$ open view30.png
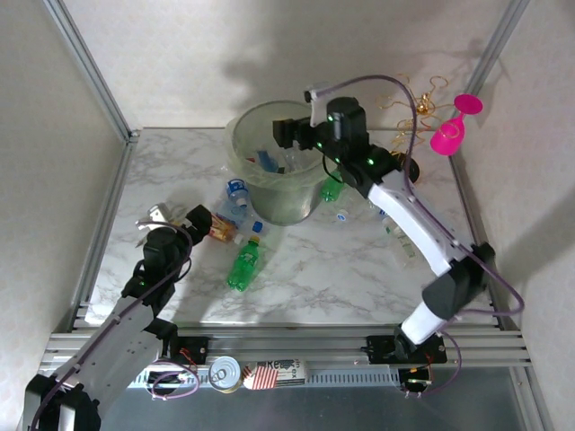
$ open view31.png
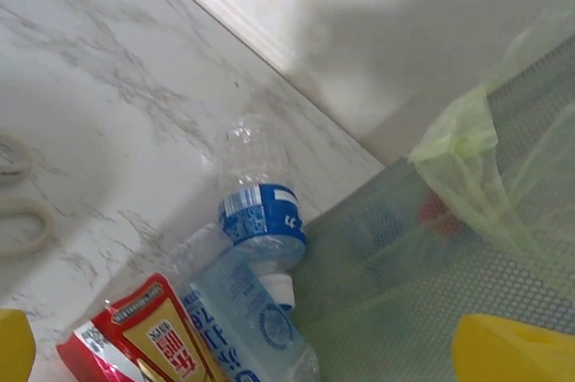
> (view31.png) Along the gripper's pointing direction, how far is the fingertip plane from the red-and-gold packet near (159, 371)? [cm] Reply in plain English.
About 6.3 cm along the axis.
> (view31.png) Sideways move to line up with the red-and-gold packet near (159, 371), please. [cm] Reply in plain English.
Something like 3.9 cm left.
